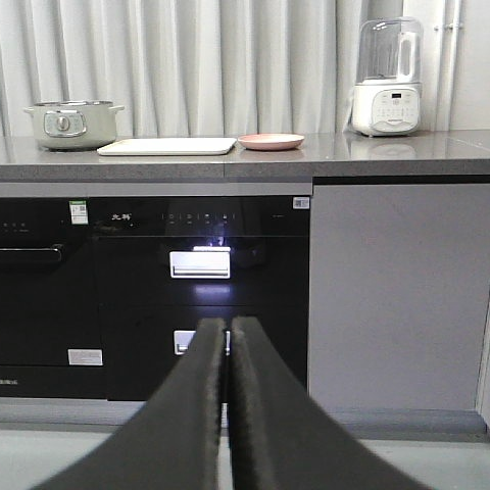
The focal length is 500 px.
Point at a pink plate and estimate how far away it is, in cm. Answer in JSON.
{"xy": [271, 141], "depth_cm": 152.6}
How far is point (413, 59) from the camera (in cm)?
160.7
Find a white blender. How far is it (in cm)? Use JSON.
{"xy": [389, 82], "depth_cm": 162.3}
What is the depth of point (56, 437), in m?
1.553
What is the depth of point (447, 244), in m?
1.304
